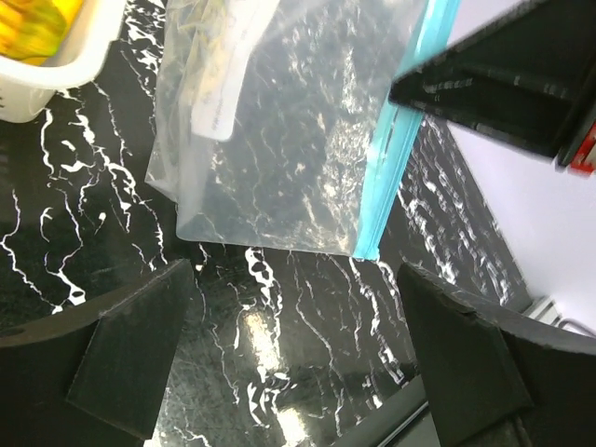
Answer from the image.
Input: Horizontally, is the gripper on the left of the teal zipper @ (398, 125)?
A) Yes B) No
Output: A)
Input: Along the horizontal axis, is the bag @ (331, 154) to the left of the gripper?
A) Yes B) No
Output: B)
